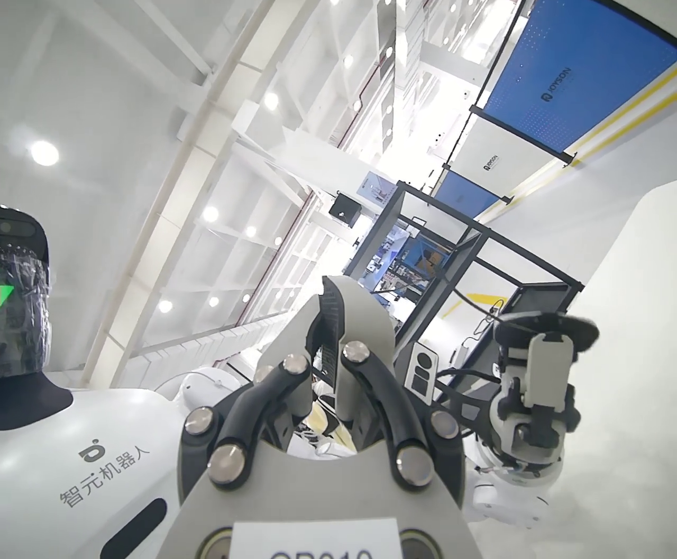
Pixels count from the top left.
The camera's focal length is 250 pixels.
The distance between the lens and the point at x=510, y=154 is 248.6 cm.
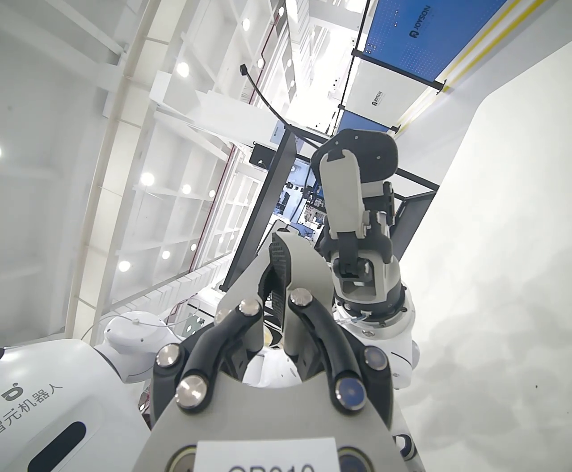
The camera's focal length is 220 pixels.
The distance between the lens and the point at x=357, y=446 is 4.7 cm.
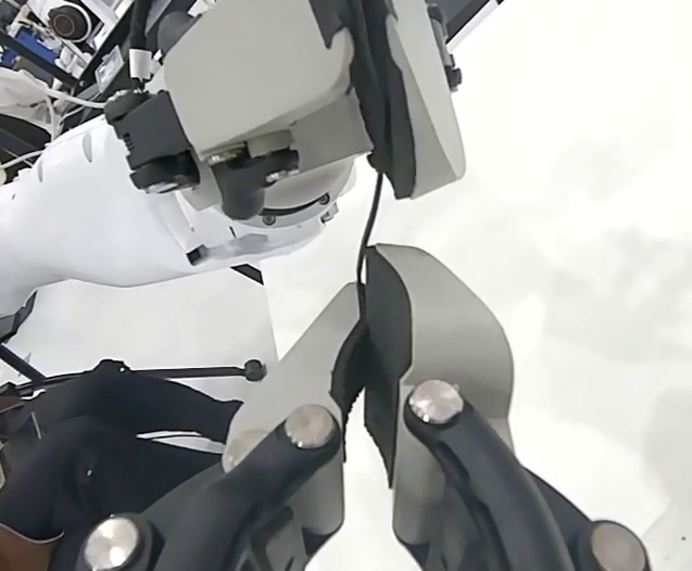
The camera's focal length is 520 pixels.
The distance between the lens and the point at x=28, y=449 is 96.4 cm.
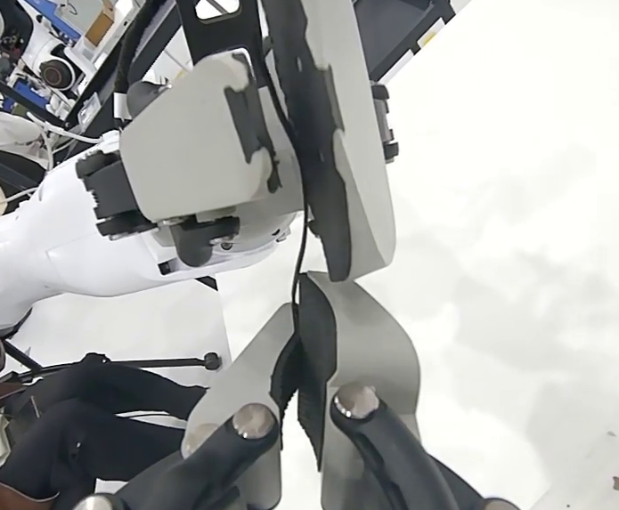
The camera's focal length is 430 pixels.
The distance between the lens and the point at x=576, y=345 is 23.8 cm.
